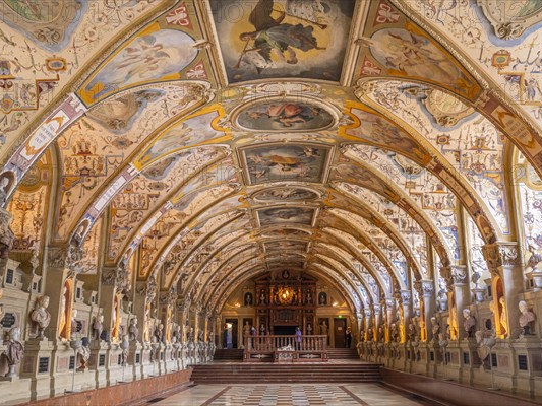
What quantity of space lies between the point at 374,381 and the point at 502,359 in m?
15.1

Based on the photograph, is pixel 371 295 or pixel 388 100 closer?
pixel 388 100

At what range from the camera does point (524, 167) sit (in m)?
14.5

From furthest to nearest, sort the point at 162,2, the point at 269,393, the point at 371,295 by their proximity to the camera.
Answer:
the point at 371,295
the point at 269,393
the point at 162,2

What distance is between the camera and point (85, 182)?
1515 cm

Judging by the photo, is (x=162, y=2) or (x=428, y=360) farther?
(x=428, y=360)

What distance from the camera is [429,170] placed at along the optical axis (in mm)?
15322

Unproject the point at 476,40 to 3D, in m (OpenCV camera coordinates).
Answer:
(3.69, -2.94, 9.76)

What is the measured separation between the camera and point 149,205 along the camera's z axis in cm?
1913

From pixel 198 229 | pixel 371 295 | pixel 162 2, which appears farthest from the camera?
pixel 371 295

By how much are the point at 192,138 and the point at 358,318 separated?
32.4m

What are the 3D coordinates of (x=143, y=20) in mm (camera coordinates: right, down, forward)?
(-2261, -3249, 9785)

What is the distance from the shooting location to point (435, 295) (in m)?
22.1

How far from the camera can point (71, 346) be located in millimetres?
14278

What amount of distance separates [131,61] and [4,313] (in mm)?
6135

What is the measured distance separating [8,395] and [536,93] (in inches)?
483

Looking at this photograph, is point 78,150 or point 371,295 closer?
point 78,150

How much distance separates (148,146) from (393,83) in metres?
6.65

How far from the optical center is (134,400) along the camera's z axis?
17111 mm

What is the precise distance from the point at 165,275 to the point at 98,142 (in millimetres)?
13188

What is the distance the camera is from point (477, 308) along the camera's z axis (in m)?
16.6

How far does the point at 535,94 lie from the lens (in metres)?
10.3

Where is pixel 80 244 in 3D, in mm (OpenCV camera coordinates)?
(-5237, 1135, 15186)
